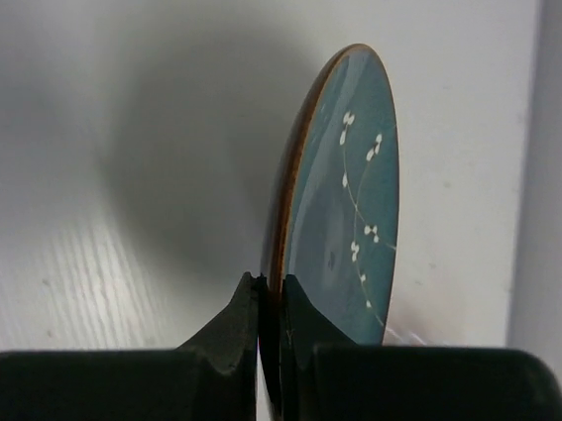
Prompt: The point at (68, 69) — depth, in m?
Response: The depth is 0.202 m.

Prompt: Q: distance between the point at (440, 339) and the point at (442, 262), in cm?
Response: Around 10.7 cm.

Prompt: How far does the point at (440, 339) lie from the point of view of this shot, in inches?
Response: I'd estimate 18.8 in.

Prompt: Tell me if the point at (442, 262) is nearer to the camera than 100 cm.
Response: yes

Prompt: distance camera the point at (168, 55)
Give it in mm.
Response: The depth is 229 mm.

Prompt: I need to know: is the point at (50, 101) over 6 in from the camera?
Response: yes

